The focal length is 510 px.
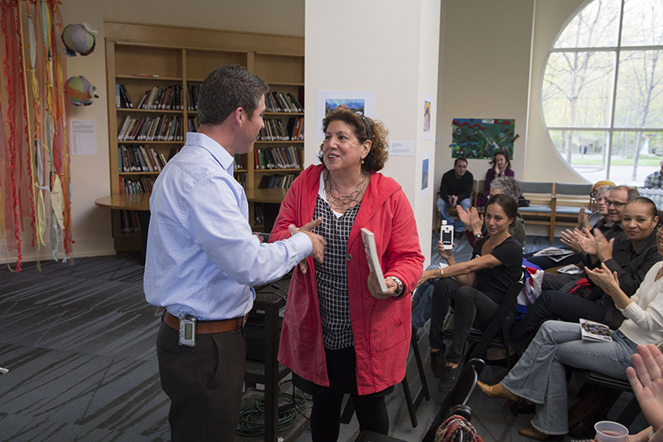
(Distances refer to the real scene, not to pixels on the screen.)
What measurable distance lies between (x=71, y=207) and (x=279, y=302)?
5465 mm

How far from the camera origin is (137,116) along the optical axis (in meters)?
7.04

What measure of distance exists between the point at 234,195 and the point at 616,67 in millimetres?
9254

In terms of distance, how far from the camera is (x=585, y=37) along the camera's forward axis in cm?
888

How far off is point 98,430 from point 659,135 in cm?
950

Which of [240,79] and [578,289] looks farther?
[578,289]

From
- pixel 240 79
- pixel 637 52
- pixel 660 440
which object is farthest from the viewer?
pixel 637 52

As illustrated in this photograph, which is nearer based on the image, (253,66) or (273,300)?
(273,300)

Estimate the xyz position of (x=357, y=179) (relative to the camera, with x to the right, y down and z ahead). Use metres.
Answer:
(0.10, -0.16, 1.97)

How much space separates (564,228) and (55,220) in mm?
7432

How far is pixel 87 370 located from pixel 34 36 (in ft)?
12.1

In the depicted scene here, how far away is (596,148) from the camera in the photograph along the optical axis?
9.12 metres

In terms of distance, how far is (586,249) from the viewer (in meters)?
3.22

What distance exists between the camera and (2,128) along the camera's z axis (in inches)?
203

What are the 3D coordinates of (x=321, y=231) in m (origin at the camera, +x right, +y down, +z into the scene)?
(-0.04, 0.04, 1.90)

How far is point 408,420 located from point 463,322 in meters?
0.65

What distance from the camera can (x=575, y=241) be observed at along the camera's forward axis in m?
3.35

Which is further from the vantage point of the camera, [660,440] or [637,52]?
[637,52]

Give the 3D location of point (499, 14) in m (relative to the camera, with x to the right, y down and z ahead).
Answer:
(2.90, -3.57, 8.83)

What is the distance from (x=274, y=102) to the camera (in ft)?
24.9

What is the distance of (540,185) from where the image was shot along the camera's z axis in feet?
28.8

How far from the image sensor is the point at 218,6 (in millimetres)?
7457

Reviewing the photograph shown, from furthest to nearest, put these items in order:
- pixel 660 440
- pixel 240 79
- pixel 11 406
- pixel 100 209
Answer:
pixel 100 209 > pixel 11 406 > pixel 240 79 > pixel 660 440
